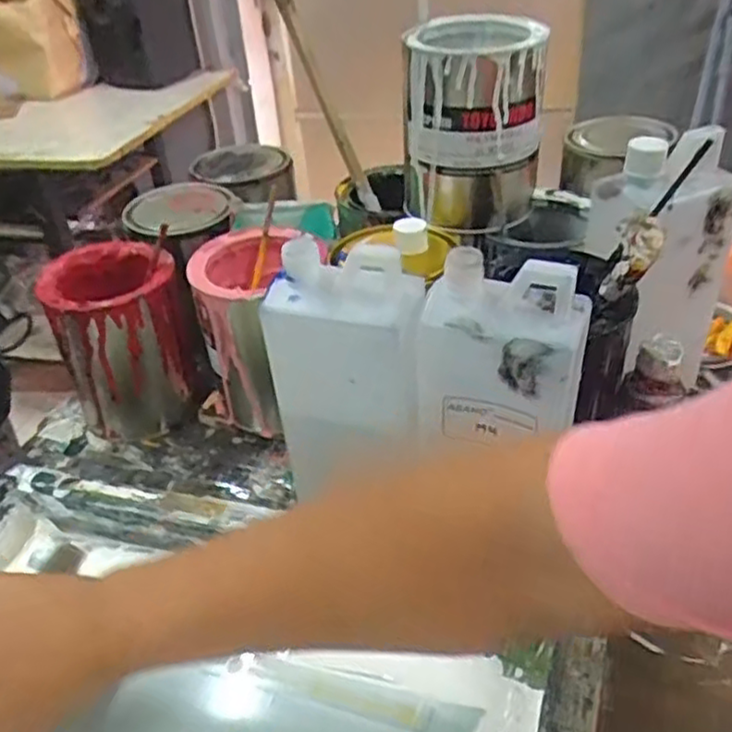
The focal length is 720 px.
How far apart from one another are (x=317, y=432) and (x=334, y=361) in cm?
6.5

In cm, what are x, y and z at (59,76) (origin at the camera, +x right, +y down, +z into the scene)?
(-74.4, -70.4, 175.4)

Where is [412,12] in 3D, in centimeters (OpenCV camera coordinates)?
(11.8, -89.0, 181.9)

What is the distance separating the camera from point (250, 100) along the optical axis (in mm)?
2031

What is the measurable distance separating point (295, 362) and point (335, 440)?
64 millimetres

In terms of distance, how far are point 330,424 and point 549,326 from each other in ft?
0.539

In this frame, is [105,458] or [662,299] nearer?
[662,299]

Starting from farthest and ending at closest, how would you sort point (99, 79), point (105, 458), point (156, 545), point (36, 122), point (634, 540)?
point (99, 79)
point (36, 122)
point (105, 458)
point (156, 545)
point (634, 540)

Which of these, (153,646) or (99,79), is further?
(99,79)

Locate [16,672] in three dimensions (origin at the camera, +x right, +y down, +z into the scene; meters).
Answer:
(-0.171, 0.150, 0.353)

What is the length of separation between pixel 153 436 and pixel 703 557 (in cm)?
50.6

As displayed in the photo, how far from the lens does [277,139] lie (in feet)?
7.201

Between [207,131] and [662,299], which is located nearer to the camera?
[662,299]

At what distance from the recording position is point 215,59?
1.906 m

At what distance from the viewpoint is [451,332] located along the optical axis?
1.363 feet

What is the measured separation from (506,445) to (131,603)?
7.85 inches

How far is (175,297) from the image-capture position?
59.9cm

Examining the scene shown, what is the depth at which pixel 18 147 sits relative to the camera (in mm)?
1443

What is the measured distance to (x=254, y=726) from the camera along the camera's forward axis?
0.414m

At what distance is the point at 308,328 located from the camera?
44.6cm

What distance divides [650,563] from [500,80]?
1.214 feet

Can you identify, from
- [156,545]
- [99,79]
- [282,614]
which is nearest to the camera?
[282,614]

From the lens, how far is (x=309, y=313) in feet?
1.446
